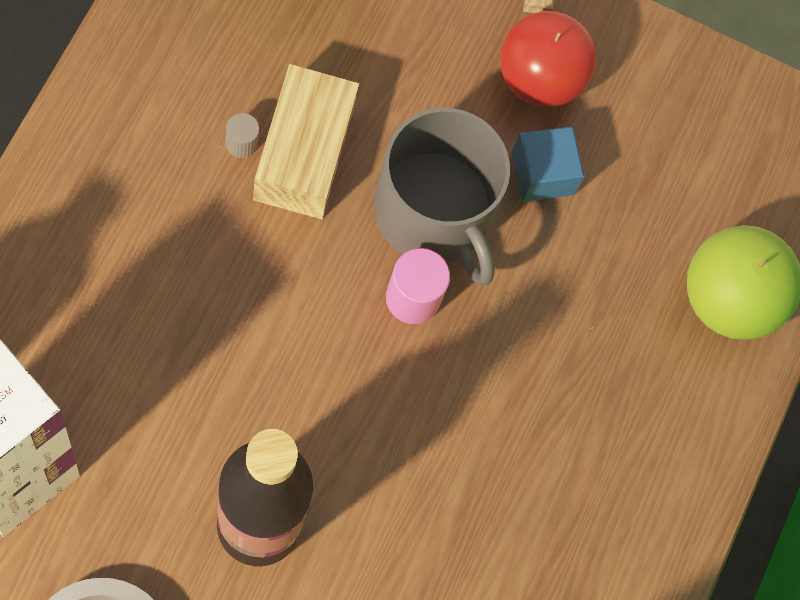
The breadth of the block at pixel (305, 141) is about 0.2 ft.
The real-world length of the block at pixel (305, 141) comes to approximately 0.3 ft.
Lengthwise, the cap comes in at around 0.1 ft.
